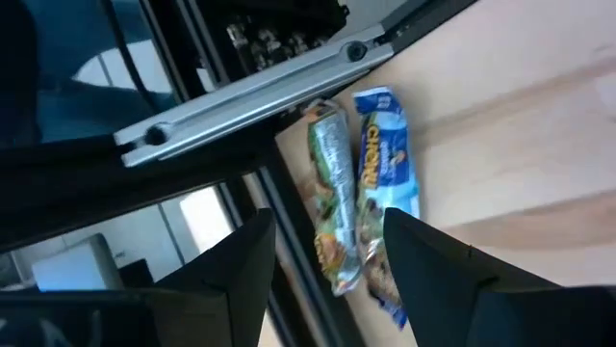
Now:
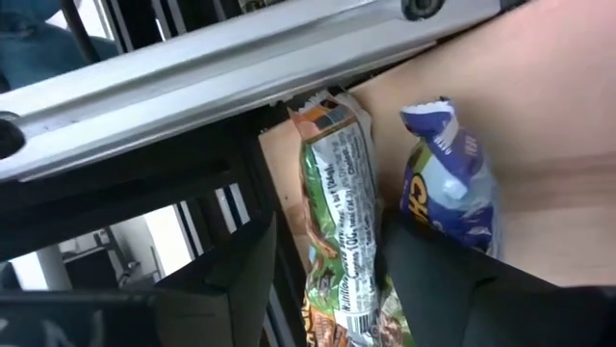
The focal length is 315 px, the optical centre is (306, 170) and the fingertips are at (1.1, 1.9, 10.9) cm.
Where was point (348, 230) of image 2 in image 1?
[338, 172]
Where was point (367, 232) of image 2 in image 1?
[348, 174]
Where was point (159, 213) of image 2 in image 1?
[201, 195]
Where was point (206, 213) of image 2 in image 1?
[239, 192]
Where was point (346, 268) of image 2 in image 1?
[339, 197]
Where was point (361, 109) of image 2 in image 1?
[339, 107]
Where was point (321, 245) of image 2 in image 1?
[324, 191]
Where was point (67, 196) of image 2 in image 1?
[177, 169]
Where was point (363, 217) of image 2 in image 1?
[345, 164]
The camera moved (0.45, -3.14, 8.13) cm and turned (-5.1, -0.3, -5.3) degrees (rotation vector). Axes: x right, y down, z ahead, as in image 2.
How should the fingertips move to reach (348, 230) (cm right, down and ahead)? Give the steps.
Same point in image 1: (338, 172)
Lens distortion: small
Corrected for the turn = (338, 172) rotated by (5.1, 0.3, 5.3) degrees = (341, 147)
Parallax in y = 147 - 230 = -83 px
Pixels from centre = 147 - 170 = -23 px
Depth = (focal length * move down - pixels from centre * move ahead) / parallax = (315 * (-3.14) - (-23) * 8.13) / (-83) = (-989.1 - (-186.99)) / (-83) = -802.11 / (-83) = 9.7 cm
Right of the camera = (x - centre x) * depth / focal length = (348 - 306) * 9.7 / 315 = 1.3 cm
Down from the camera = (y - centre y) * depth / focal length = (230 - 170) * 9.7 / 315 = 1.8 cm
From the fingertips = (right, down, depth) - fingertips = (1.3, 1.8, 9.7) - (1.1, 1.9, 10.9) = (0.2, -0.1, -1.2) cm
Between the fingers? yes
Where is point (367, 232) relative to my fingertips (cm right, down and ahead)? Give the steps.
Same point in image 1: (348, 174)
Lens distortion: small
Corrected for the turn = (348, 174) rotated by (5.1, 0.3, 5.3) degrees = (351, 150)
Parallax in y = 150 - 232 = -82 px
Pixels from centre = 150 - 170 = -20 px
Depth = (focal length * move down - pixels from centre * move ahead) / parallax = (315 * (-3.14) - (-20) * 8.13) / (-82) = (-989.1 - (-162.6)) / (-82) = -826.5 / (-82) = 10.1 cm
Right of the camera = (x - centre x) * depth / focal length = (367 - 306) * 10.1 / 315 = 2.0 cm
Down from the camera = (y - centre y) * depth / focal length = (232 - 170) * 10.1 / 315 = 2.0 cm
From the fingertips = (right, down, depth) - fingertips = (2.0, 2.0, 10.1) - (1.1, 1.9, 10.9) = (0.9, 0.1, -0.8) cm
Between the fingers? yes
